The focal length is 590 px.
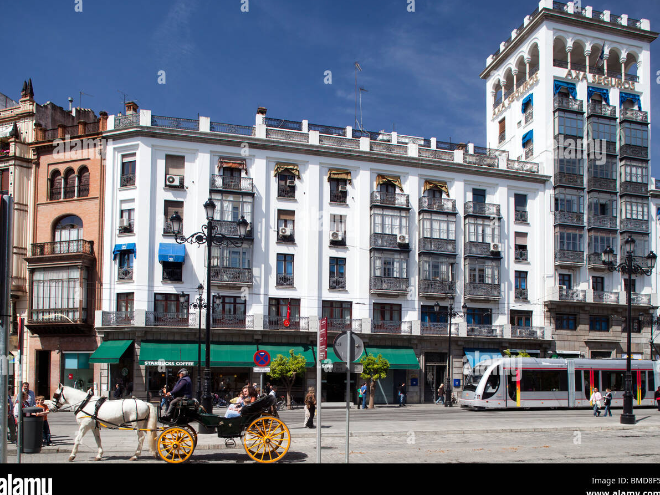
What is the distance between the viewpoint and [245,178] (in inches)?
1493

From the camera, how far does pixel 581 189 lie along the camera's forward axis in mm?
44766

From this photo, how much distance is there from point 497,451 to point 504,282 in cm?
2873

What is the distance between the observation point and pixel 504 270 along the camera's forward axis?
42592 millimetres

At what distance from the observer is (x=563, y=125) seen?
44.1 meters

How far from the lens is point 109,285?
35936mm

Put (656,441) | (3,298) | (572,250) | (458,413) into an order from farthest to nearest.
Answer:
(572,250) > (458,413) > (656,441) > (3,298)

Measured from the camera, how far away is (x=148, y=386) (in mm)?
34471

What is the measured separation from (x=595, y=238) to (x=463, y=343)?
1346 cm

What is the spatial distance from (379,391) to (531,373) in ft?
34.1

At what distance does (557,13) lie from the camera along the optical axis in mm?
45112

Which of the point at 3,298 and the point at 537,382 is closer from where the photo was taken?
the point at 3,298

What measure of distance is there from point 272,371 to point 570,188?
2643 centimetres

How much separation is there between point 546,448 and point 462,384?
24.2 meters

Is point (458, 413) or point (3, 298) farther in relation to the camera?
point (458, 413)

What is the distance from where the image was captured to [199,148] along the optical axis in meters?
37.7

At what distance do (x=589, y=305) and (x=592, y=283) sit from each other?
1834 mm

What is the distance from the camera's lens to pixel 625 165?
4518cm

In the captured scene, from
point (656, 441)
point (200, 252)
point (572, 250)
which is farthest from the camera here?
point (572, 250)

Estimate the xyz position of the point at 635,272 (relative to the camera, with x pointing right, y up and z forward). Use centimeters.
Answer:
(1494, -125, 2905)

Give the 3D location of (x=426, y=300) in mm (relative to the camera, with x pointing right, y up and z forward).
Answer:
(6599, -3605, 40670)

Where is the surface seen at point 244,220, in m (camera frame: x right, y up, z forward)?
(-3.69, 1.17, 25.51)

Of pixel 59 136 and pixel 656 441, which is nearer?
pixel 656 441
